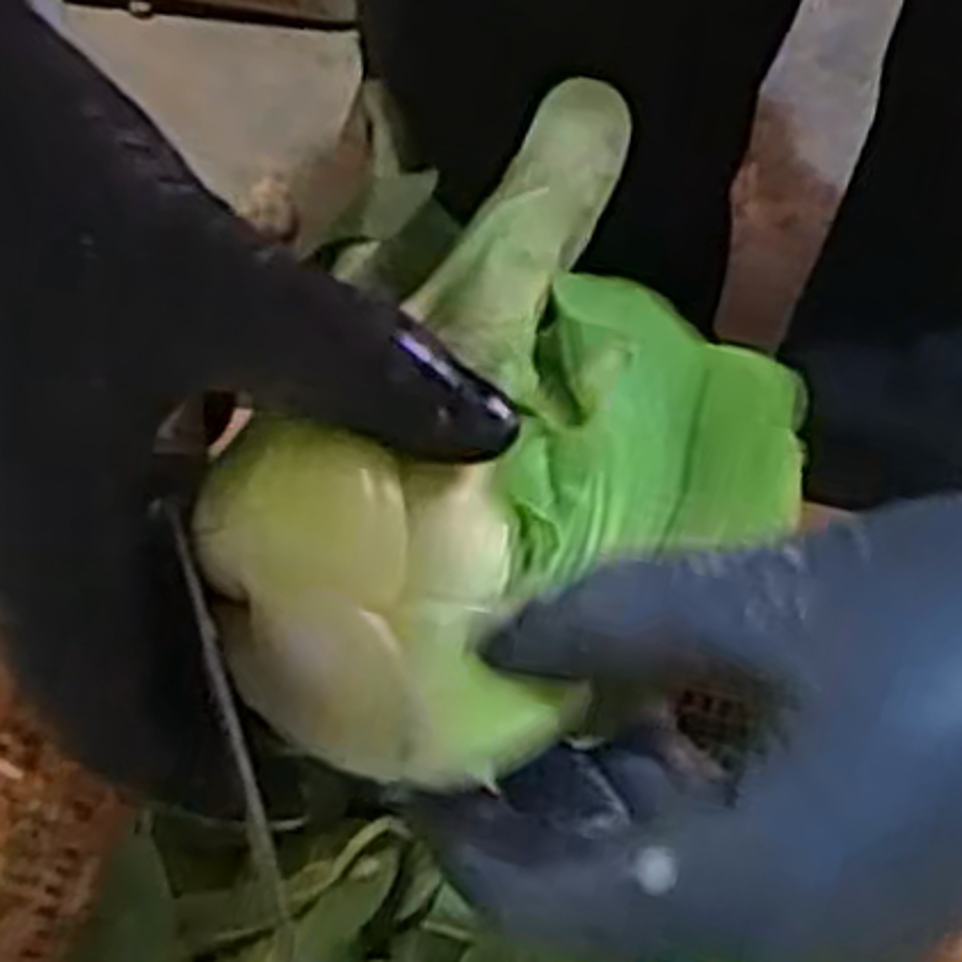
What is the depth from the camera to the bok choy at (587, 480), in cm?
26.9
